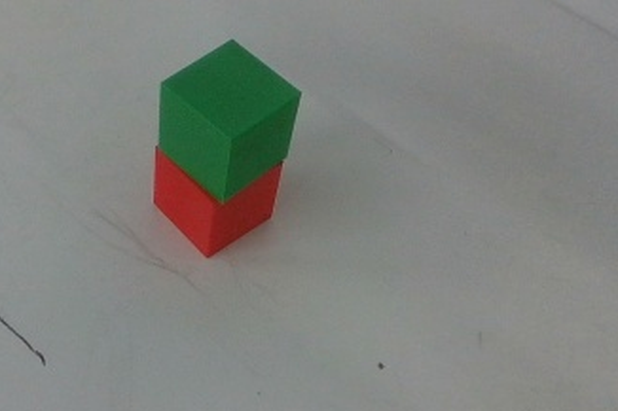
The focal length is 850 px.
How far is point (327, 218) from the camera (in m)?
0.508
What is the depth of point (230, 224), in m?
0.472
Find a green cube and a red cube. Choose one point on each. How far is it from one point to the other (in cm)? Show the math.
Green cube: at (228, 105), depth ≈ 40.8 cm
Red cube: at (211, 220), depth ≈ 45.7 cm
Offset in the image plane ≈ 5.4 cm
Depth offset = 45.7 - 40.8 = 4.9 cm
Total distance = sqrt(offset in the image plane^2 + depth offset^2) = sqrt(5.4^2 + 4.9^2) = 7.3 cm
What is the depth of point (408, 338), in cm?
46.5
